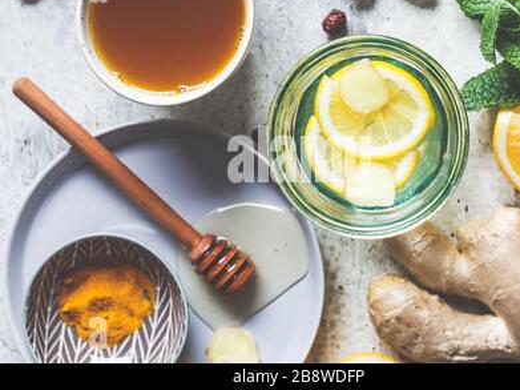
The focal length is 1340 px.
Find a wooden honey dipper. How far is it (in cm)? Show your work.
Position in the image: (140, 193)
Opposite edges: (17, 81), (246, 284)
Apparent size = √((246 − 17)² + (284 − 81)²) = 306 px
True size ≈ 15.0 cm
Distance from the camera = focal length × true size / apparent size = 1340 × 15.0 / 306 = 65.7 cm
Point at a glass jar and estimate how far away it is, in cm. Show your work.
Position in the image: (339, 206)
Opposite edges: (307, 55), (419, 222)
Apparent size = √((419 − 307)² + (222 − 55)²) = 201 px
True size ≈ 9.6 cm
Distance from the camera = focal length × true size / apparent size = 1340 × 9.6 / 201 = 64.0 cm
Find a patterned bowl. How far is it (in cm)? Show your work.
Position in the image: (133, 346)
Opposite edges: (27, 302), (186, 313)
Apparent size = √((186 − 27)² + (313 − 302)²) = 159 px
True size ≈ 7.9 cm
Distance from the camera = focal length × true size / apparent size = 1340 × 7.9 / 159 = 66.6 cm
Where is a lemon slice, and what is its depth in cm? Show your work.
Position in the image: (379, 123)
Opposite edges: (318, 120), (432, 112)
Apparent size = √((432 − 318)² + (120 − 112)²) = 114 px
True size ≈ 5.4 cm
Distance from the camera = focal length × true size / apparent size = 1340 × 5.4 / 114 = 63.5 cm
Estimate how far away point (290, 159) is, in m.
0.639
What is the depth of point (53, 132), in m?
0.685
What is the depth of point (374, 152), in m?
0.633
